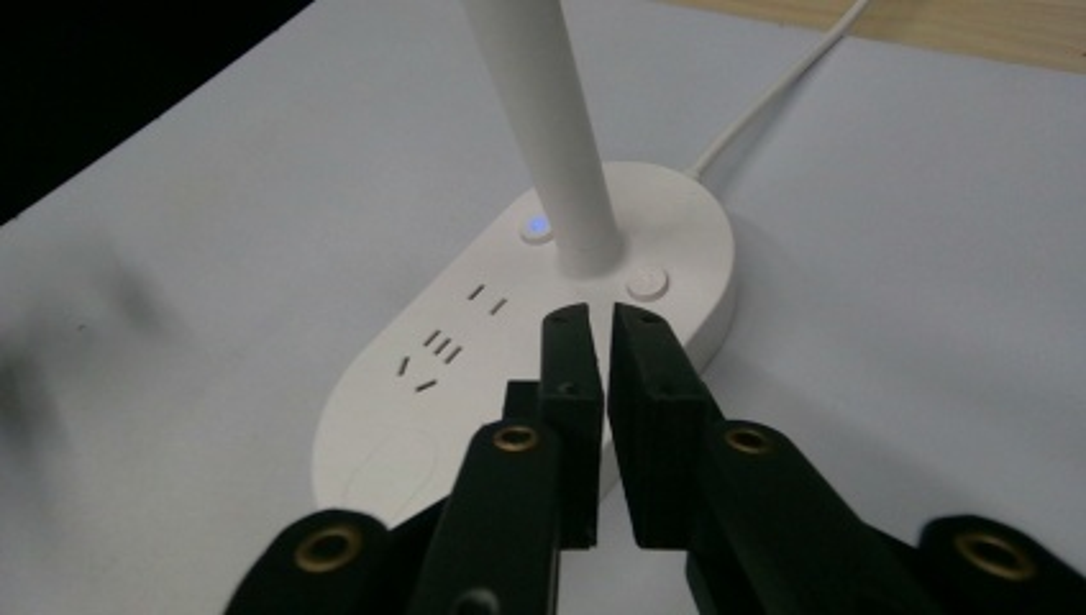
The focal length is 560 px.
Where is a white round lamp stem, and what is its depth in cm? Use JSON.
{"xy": [521, 34], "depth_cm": 12.9}
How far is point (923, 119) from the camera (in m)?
0.235
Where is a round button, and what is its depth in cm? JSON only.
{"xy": [646, 285], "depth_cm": 19.1}
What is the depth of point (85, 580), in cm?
23.0
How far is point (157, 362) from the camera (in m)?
0.293
